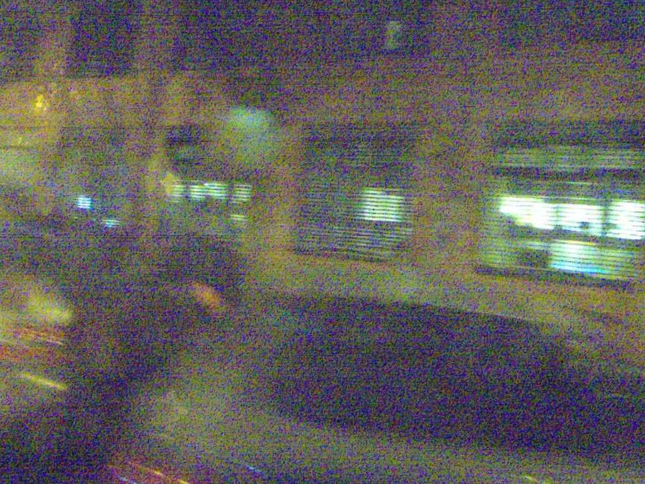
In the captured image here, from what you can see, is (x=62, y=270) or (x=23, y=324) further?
(x=62, y=270)

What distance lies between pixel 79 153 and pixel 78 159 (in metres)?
0.21

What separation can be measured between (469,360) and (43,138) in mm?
16541

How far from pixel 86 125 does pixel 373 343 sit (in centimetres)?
1519

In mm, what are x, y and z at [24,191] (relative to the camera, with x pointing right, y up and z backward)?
(-9749, 1621, -19471)

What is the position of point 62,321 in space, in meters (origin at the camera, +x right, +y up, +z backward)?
(-1.42, -0.42, -3.25)

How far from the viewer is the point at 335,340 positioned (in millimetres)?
2019

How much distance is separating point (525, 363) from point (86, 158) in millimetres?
15259

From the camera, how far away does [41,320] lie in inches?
125

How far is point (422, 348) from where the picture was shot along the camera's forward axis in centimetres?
219

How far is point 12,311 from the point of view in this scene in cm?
313

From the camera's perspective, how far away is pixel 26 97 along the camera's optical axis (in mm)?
16569

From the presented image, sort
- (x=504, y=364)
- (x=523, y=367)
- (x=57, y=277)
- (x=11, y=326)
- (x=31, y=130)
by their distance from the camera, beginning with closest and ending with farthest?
(x=523, y=367), (x=504, y=364), (x=11, y=326), (x=57, y=277), (x=31, y=130)

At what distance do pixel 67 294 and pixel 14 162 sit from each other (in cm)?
1565

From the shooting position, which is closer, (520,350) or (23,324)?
(520,350)

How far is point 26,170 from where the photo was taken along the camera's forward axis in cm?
1655

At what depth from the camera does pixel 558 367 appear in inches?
83.4

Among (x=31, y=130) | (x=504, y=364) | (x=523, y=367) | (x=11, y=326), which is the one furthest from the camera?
(x=31, y=130)

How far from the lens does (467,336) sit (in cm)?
217

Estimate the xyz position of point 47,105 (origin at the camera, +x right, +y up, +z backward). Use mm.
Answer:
(-7394, 3538, -16135)

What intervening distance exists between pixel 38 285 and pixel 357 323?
205 cm

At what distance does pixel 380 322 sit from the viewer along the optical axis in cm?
223

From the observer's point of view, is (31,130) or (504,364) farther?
(31,130)
